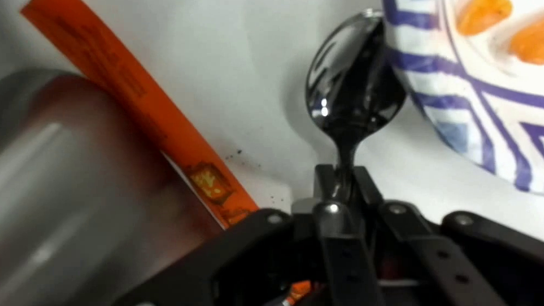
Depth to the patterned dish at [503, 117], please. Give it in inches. 5.5 in
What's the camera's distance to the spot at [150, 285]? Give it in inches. 3.6 in
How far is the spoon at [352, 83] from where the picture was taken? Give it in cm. 14.3 cm
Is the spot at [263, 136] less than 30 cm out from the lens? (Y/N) Y
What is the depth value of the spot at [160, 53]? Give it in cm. 15.9 cm
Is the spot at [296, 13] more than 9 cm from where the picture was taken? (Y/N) Y
